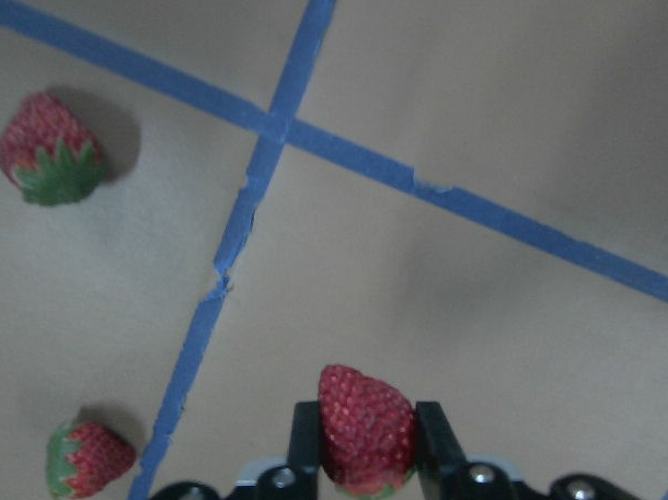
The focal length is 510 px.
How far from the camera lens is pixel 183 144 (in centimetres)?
18.8

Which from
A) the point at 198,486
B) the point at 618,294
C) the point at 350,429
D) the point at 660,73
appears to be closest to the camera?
the point at 198,486

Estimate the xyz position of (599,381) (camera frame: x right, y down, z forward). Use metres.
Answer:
(0.117, 0.058, 0.225)

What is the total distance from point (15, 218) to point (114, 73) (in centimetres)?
7.0

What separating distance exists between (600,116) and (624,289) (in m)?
0.073

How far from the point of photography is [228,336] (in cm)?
21.5

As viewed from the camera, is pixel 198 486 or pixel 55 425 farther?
pixel 55 425

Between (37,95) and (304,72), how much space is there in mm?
92

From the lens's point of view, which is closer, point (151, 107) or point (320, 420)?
point (320, 420)

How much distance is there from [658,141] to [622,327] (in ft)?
0.256

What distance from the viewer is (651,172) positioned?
0.194m

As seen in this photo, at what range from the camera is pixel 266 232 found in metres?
0.200

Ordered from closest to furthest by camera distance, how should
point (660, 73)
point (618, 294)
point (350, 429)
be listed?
point (350, 429) → point (660, 73) → point (618, 294)

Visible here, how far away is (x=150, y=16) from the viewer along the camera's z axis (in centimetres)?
17.3

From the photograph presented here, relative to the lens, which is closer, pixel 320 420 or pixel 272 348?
pixel 320 420

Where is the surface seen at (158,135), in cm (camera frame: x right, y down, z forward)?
(-6.5, -4.2, 18.7)

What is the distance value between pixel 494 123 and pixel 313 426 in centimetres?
12.4

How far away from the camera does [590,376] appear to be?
0.224 meters

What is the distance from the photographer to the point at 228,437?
0.763 ft

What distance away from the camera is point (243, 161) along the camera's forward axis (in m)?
0.190

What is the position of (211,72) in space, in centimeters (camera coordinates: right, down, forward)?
(-4.3, -6.3, 17.9)

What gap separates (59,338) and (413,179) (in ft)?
0.529

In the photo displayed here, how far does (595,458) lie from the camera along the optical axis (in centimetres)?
23.9
